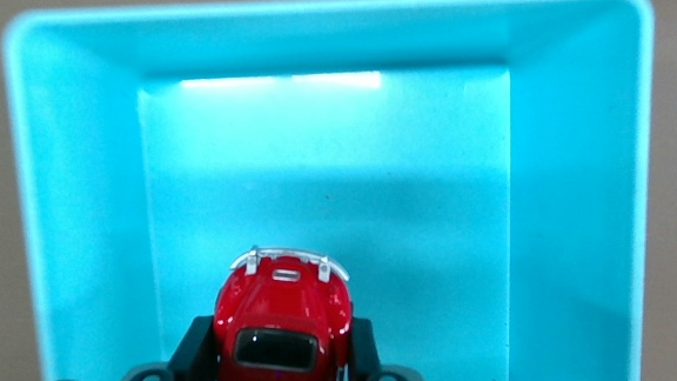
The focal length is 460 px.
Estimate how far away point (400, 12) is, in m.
0.161
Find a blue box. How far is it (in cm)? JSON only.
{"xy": [557, 236], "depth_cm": 22.6}
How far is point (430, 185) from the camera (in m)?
0.271
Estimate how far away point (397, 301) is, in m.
0.280
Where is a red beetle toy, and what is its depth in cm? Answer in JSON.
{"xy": [280, 353], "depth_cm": 13.1}
